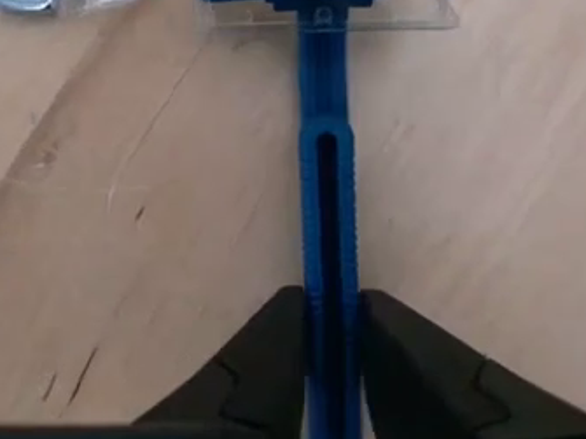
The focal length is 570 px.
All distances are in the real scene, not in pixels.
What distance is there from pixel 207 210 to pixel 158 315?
0.021 meters

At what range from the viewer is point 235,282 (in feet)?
0.333

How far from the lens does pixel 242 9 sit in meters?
0.098

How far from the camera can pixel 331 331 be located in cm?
9.5

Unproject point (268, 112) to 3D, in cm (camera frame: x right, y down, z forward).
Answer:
(-0.4, -1.9, 10.0)

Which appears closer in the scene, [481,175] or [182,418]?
[182,418]

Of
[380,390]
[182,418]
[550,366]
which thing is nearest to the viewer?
[182,418]

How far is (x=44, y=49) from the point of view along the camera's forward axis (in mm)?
95

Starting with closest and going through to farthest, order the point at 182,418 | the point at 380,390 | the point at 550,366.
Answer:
the point at 182,418 < the point at 380,390 < the point at 550,366

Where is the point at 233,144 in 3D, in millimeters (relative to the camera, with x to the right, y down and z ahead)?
(-11, -13, 100)

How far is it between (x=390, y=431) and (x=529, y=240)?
0.047 metres

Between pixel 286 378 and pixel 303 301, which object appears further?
pixel 303 301

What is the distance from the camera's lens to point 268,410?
0.063 meters

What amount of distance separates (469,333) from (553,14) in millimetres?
61

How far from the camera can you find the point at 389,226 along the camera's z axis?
0.104 m

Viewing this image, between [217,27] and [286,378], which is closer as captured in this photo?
[286,378]

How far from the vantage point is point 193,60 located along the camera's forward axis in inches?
3.85

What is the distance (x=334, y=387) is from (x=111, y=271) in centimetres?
4.4

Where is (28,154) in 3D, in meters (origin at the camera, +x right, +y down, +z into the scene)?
(-0.045, -0.011, 0.096)

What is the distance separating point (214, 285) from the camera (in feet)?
0.332

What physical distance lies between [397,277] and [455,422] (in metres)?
0.046

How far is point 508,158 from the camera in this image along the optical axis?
0.346 feet

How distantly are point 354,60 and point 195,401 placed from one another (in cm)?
6.5
